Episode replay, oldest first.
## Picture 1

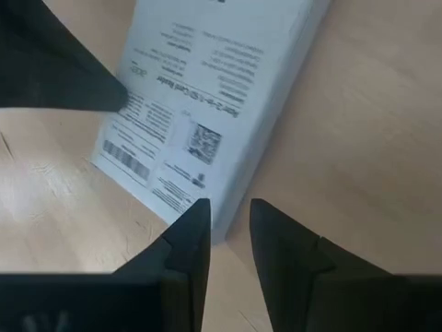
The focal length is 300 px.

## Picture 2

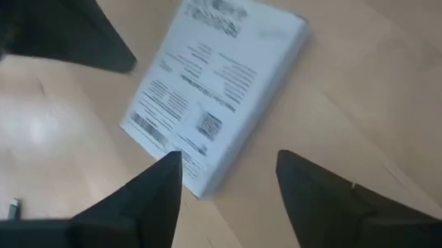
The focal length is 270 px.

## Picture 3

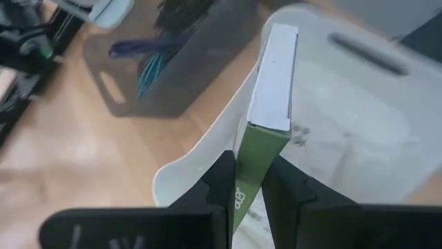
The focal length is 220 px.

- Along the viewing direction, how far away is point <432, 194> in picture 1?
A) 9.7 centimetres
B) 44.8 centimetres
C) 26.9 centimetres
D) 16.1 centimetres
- A) 9.7 centimetres
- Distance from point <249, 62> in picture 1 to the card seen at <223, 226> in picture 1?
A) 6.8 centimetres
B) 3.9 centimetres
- A) 6.8 centimetres
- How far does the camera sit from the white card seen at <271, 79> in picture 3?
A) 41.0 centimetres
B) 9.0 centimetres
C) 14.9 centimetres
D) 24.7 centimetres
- B) 9.0 centimetres
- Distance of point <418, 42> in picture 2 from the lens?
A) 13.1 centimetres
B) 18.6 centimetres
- A) 13.1 centimetres
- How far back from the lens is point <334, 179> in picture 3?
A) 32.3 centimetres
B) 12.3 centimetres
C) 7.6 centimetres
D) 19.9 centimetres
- D) 19.9 centimetres
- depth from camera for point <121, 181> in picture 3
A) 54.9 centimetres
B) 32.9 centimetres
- B) 32.9 centimetres
